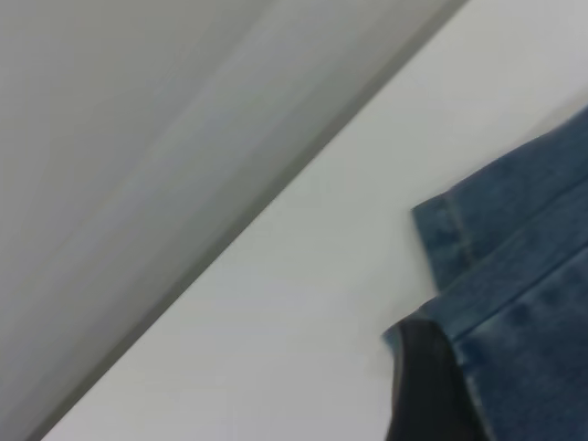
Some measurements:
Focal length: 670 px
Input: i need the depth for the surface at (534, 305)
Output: about 26.0 cm
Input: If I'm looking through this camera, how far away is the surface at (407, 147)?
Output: about 30.4 cm
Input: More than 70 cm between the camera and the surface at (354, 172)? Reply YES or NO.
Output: NO
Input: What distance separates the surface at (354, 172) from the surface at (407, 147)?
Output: about 2.7 cm
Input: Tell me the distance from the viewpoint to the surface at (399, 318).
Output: about 28.9 cm
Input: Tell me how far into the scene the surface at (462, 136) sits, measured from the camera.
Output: about 29.3 cm
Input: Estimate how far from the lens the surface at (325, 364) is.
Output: about 29.9 cm
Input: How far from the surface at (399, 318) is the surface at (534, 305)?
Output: about 5.6 cm
